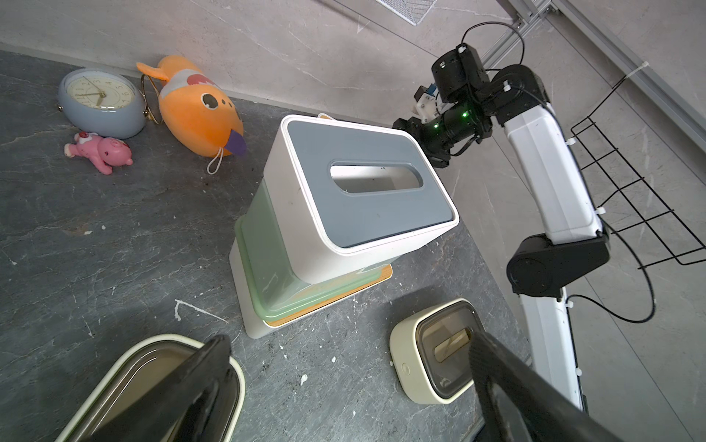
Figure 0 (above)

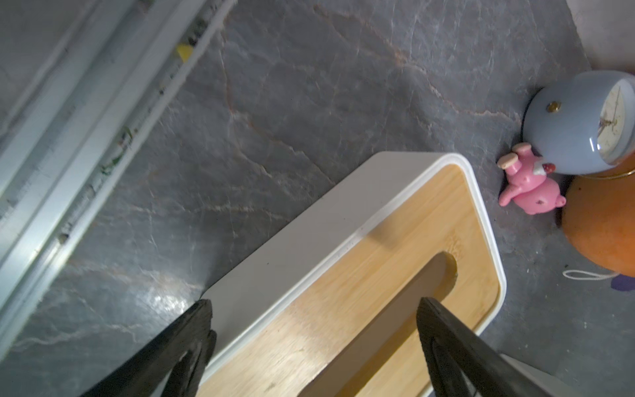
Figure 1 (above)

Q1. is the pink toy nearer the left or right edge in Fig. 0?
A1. Left.

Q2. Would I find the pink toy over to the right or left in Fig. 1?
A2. Right.

